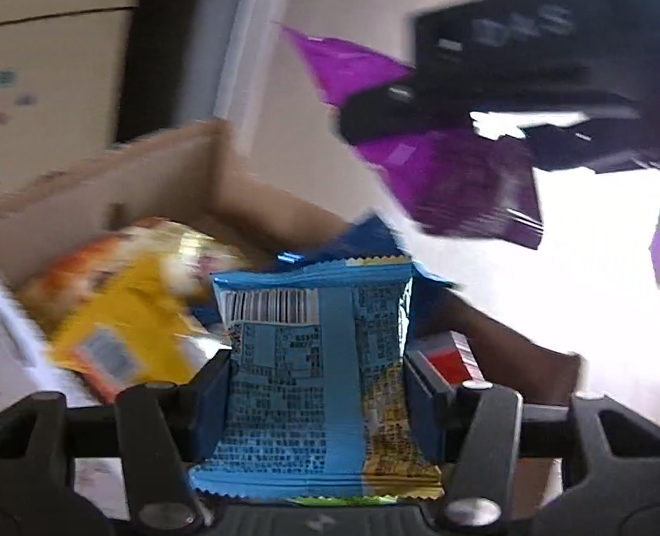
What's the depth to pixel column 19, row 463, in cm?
6.7 cm.
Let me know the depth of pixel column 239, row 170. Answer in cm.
36.4 cm.
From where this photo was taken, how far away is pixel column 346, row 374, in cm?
14.0 cm.
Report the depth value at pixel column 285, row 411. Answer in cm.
13.2 cm.
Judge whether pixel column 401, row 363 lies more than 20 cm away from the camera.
Nope.
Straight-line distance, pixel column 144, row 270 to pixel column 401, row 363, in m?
0.131 m.
